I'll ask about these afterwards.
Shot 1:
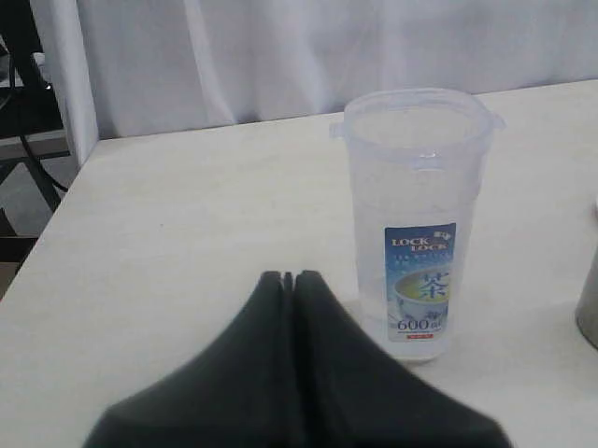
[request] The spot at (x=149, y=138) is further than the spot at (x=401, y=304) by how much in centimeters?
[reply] About 38.3 centimeters.
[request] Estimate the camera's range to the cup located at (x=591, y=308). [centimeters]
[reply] About 31.0 centimeters.
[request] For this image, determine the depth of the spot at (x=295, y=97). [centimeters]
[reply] About 66.3 centimeters.
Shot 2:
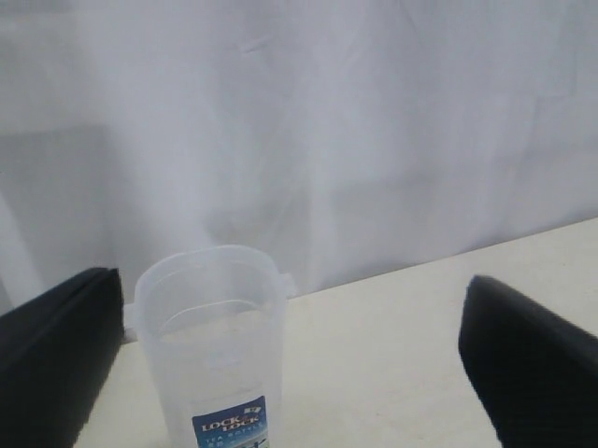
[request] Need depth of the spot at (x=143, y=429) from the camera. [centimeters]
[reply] About 35.9 centimeters.
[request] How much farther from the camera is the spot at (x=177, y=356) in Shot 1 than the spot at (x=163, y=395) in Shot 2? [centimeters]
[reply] 10.5 centimeters.
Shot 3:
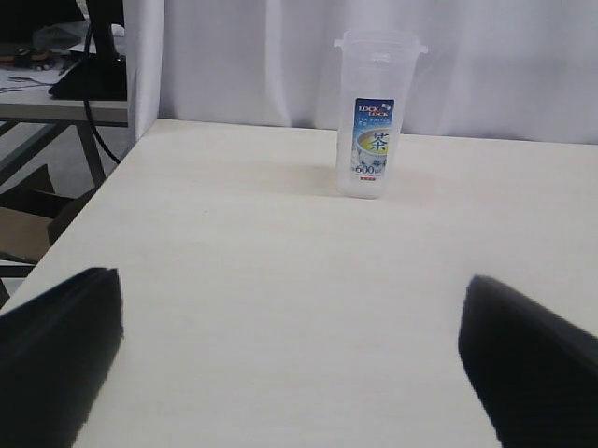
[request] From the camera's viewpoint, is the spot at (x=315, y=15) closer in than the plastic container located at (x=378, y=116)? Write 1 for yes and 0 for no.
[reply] 0
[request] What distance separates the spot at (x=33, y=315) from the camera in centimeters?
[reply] About 7.4 centimeters.
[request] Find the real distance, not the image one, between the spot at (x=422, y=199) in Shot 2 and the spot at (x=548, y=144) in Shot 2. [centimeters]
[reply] About 16.4 centimeters.
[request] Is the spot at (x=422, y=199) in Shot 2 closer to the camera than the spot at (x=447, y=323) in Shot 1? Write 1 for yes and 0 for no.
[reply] 0
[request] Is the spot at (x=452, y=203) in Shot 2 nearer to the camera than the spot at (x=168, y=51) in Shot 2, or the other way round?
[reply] The spot at (x=168, y=51) in Shot 2.
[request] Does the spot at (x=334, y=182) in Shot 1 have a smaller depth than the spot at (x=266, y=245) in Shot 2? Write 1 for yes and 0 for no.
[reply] 0
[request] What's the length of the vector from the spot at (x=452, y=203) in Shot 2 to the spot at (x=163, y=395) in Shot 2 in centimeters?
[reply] About 38.1 centimeters.
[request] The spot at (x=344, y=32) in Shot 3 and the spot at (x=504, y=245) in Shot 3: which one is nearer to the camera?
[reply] The spot at (x=504, y=245) in Shot 3.
